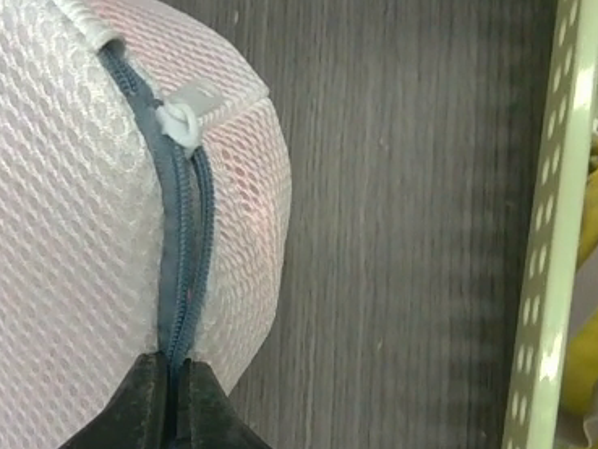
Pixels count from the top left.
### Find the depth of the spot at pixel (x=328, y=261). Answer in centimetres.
26.3 cm

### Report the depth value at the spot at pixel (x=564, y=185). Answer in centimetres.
17.8 cm

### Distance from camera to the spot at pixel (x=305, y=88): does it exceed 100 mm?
Yes

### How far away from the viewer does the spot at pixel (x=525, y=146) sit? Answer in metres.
0.263 m

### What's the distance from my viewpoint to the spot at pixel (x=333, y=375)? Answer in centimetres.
25.7 cm

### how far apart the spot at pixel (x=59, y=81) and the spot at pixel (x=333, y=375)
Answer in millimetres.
161 mm

